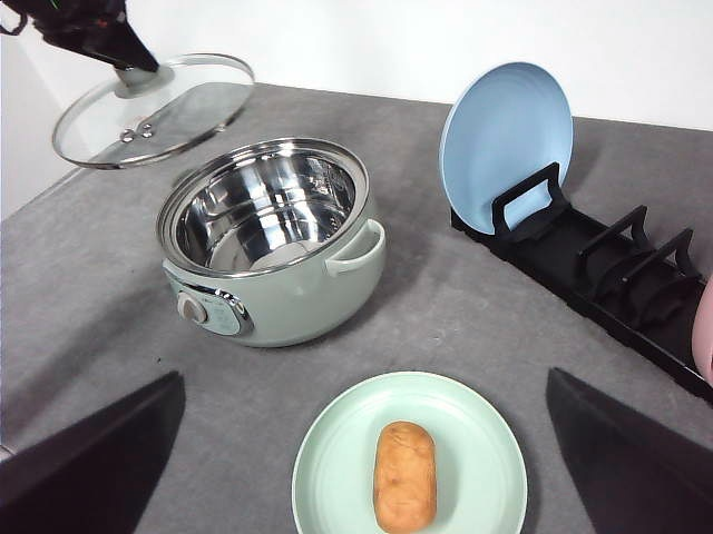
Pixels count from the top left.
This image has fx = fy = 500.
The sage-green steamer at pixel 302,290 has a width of 22.1 cm.
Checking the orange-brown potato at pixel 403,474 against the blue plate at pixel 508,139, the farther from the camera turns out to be the blue plate.
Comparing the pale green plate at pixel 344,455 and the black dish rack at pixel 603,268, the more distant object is the black dish rack.
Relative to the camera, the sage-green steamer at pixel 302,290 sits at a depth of 50.0 cm.
